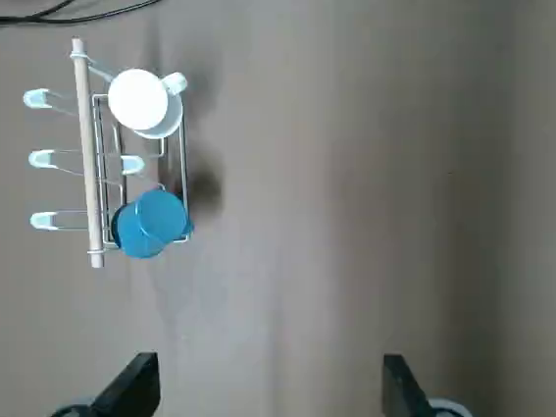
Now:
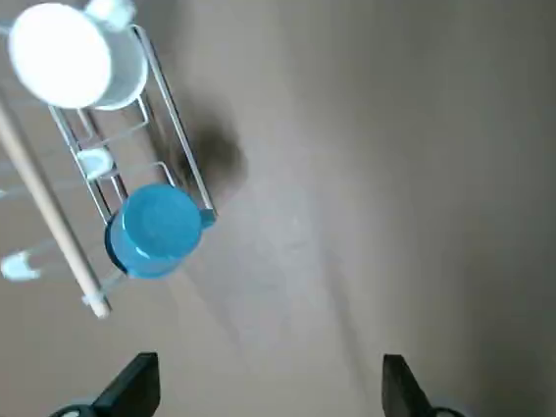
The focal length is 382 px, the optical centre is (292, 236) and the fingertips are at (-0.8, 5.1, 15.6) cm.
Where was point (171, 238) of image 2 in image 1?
[163, 230]
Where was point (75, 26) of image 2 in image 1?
[153, 86]
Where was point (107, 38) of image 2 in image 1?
[168, 97]
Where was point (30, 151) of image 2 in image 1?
[94, 144]
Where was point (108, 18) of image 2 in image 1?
[171, 87]
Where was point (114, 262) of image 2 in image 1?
[114, 237]
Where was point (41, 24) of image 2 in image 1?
[134, 79]
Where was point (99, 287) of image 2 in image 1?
[102, 246]
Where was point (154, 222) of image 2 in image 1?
[156, 214]
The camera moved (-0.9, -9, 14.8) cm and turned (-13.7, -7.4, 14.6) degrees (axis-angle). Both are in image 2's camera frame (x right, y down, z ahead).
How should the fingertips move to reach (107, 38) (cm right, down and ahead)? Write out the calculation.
Same point in image 1: (168, 97)
Lens distortion: small
With the camera's turn undone = (168, 97) rotated by (13.7, 7.4, -14.6) degrees = (165, 25)
Parallax in x = 165 - 107 = 58 px
Pixels from centre = 165 - 292 = -127 px
Depth = (focal length × move right - pixels from centre × move ahead) / parallax = (382 × (-0.9) - (-127) × 14.8) / 58 = (-343.8 - (-1879.6)) / 58 = 1535.8 / 58 = 26.5 cm
Right of the camera ≈ -13.1 cm
Down from the camera ≈ -13.9 cm
From the fingertips = (right, down, depth) - fingertips = (-13.1, -13.9, 26.5) - (-0.8, 5.1, 15.6) = (-12.3, -19.0, 10.9) cm
Would the fingertips close on that exact spot? no
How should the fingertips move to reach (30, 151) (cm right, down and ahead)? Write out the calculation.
Same point in image 1: (94, 144)
Lens distortion: small
With the camera's turn undone = (94, 144) rotated by (13.7, 7.4, -14.6) degrees = (113, 99)
Parallax in x = 113 - 30 = 83 px
Pixels from centre = 113 - 292 = -179 px
Depth = (focal length × move right - pixels from centre × move ahead) / parallax = (382 × (-0.9) - (-179) × 14.8) / 83 = (-343.8 - (-2649.2)) / 83 = 2305.4 / 83 = 27.8 cm
Right of the camera ≈ -19.3 cm
Down from the camera ≈ -6.3 cm
From the fingertips = (right, down, depth) - fingertips = (-19.3, -6.3, 27.8) - (-0.8, 5.1, 15.6) = (-18.5, -11.4, 12.2) cm
Would the fingertips close on that exact spot? no
